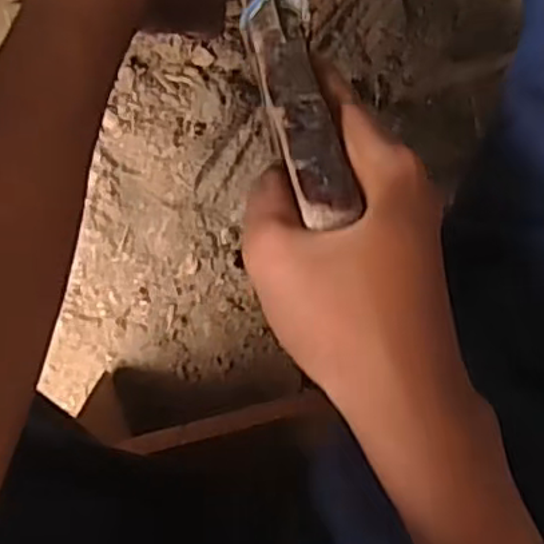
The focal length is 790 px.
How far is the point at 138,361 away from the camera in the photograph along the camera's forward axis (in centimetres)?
56.2

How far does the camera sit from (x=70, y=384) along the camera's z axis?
56.4cm

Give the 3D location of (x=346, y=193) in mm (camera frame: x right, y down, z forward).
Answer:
(25, -26, 261)

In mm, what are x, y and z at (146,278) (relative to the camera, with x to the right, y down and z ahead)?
(-85, 3, 548)

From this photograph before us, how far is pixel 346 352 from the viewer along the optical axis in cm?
25.1

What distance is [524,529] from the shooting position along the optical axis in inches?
9.98

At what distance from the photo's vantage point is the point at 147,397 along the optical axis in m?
0.566

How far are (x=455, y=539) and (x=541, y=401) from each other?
86mm

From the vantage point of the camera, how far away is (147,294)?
0.550 metres

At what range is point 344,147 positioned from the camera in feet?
0.914

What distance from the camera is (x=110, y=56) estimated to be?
0.316 m

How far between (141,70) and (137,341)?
0.184 meters

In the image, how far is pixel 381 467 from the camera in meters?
0.252

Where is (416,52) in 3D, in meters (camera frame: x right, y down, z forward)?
(0.100, -0.152, 0.535)
